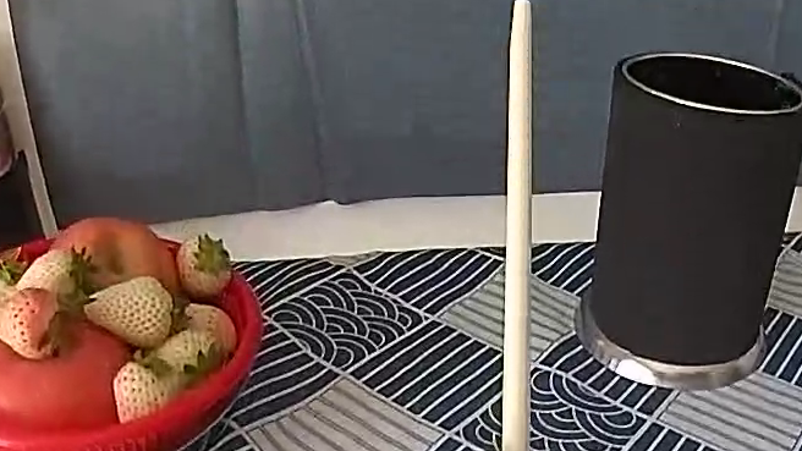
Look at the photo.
Query: For the black cup to come early in a sideways sweep across the picture, which side should the sweep start on, left or right?
(a) left (b) right
Result: (b)
Query: If a hand at the photo's centre retreats from the black cup, does it go right or left?
(a) left (b) right
Result: (a)
